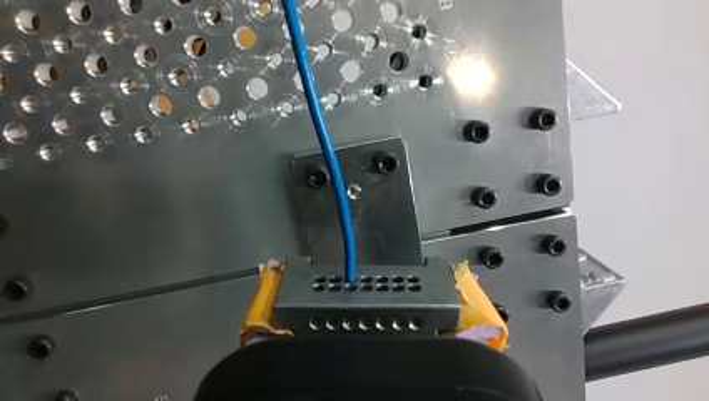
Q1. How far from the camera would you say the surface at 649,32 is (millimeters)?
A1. 248

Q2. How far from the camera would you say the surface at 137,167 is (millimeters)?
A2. 214

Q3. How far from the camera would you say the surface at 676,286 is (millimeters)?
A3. 301

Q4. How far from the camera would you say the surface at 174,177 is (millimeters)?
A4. 216

